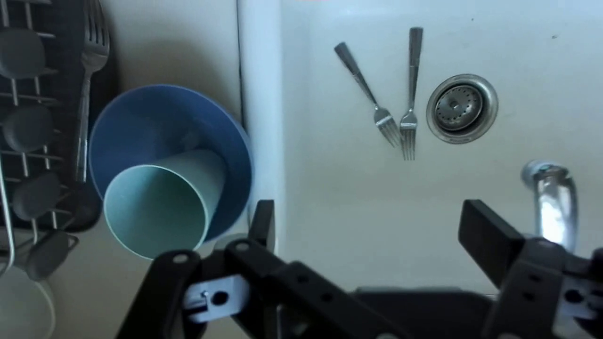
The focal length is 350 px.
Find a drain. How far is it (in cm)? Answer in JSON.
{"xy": [459, 108], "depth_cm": 57.6}
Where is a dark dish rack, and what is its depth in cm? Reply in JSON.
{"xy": [30, 127], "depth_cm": 28.9}
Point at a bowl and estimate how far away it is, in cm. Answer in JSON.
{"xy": [145, 119], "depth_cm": 38.9}
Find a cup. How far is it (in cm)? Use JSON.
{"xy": [202, 176], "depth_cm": 31.2}
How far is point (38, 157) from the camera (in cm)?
36.6
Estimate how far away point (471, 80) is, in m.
0.552
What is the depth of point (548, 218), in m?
0.252
